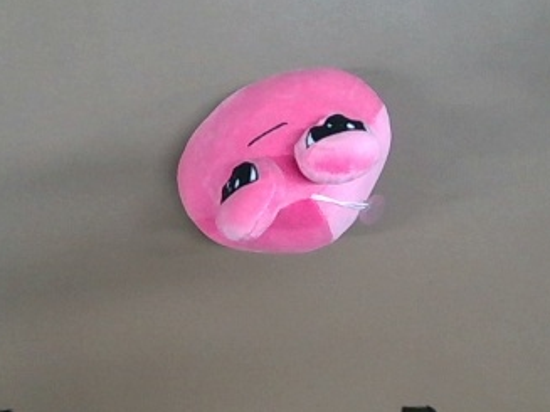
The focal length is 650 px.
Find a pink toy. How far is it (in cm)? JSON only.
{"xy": [280, 169], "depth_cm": 46.5}
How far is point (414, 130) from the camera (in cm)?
62.2
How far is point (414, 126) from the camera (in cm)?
62.1
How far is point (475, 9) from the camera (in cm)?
59.7
